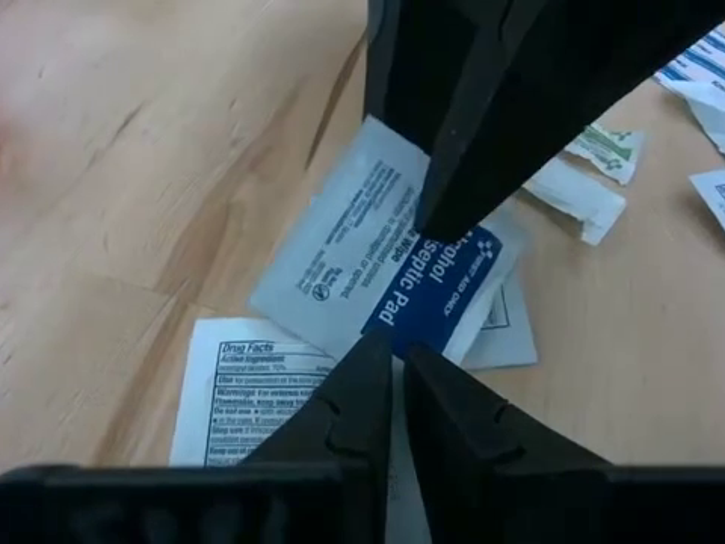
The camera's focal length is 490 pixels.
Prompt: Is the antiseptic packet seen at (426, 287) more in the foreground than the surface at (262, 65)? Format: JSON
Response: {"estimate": true}

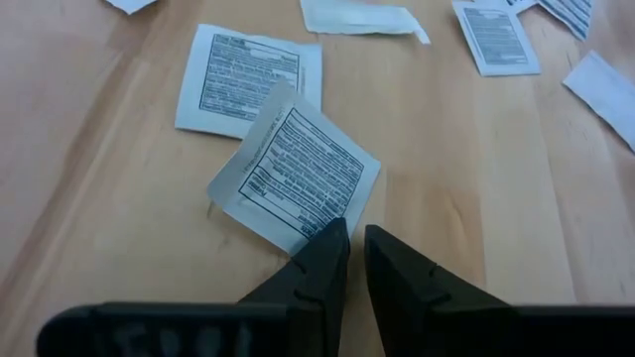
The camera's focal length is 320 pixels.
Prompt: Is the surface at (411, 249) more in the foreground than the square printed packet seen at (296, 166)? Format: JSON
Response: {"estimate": true}

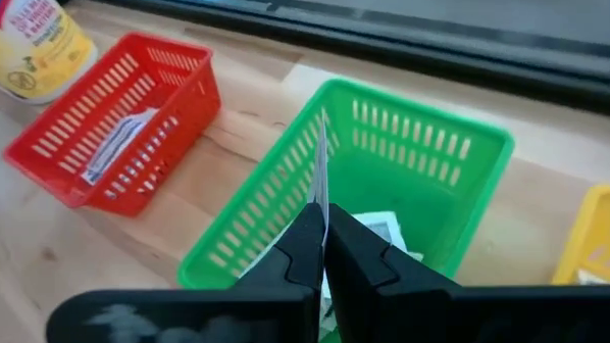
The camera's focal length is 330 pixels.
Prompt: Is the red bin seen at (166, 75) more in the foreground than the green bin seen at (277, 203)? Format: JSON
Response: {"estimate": false}

